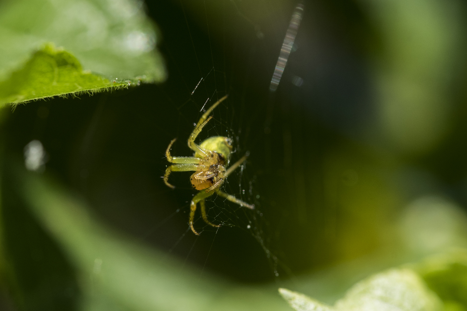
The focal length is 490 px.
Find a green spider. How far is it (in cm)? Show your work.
Position in the image: (205, 168)
Edge pixels: (198, 235), (205, 112)
Apparent size = sqrt((205 - 198)**2 + (235 - 112)**2) = 123 px
Physical size ~ 1.2 cm
Depth = focal length * physical size / apparent size = 490 * 1.2 / 123 = 4.8 cm
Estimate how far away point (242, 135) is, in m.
0.06
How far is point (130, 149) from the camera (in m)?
0.05
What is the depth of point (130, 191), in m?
0.05
